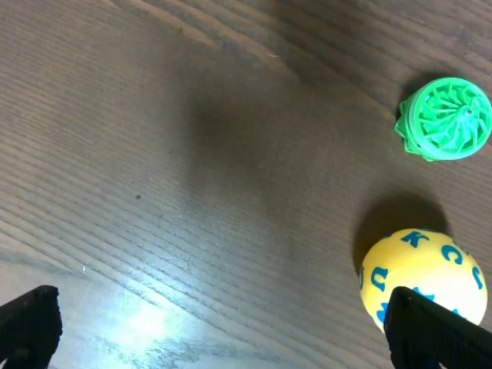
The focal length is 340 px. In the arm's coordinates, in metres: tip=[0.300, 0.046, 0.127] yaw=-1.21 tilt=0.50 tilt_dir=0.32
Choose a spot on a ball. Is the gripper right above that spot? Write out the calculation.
Ball: pixel (417, 261)
Spot straight below the gripper: (212, 242)
Offset right in the picture ≈ 0.107 m
Offset up in the picture ≈ -0.002 m
Picture right, in the arm's axes = (cos(yaw), sin(yaw)) = (cos(-1.21), sin(-1.21)) = (0.353, -0.936)
Picture up, in the arm's axes = (-sin(yaw), cos(yaw)) = (0.936, 0.353)
Move = offset right × picture right + offset up × picture up = 0.107 × (0.353, -0.936) + (-0.002) × (0.936, 0.353) = (0.036, -0.101) m
Target = tip + move = (0.300, 0.046) + (0.036, -0.101) = (0.336, -0.055) m
Length of the move = √(0.036² + (-0.101)²) = 0.107 m
Lined up (within 0.02 m)? 0.107 ≥ 0.02, so no
